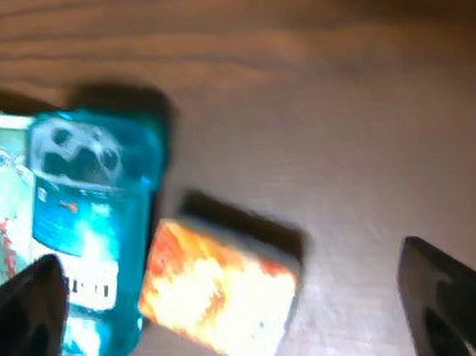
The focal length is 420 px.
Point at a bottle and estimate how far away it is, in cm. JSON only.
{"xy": [91, 228], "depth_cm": 20.0}
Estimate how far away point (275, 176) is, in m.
0.206
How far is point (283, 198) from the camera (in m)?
0.206
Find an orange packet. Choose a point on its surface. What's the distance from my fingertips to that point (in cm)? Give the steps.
Where the fingertips would meet: at (220, 284), depth ≈ 9.5 cm
Orange packet: at (219, 279), depth ≈ 18.8 cm
Ahead = object depth - fingertip depth = 18.8 - 9.5 = 9.3 cm
Right of the fingertips ≈ -0.1 cm
Down from the fingertips ≈ 3.2 cm
Total distance = √(ahead² + right² + down²) = √(9.3² + (-0.1)² + 3.2²) = 9.8 cm
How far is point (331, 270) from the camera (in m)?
0.201
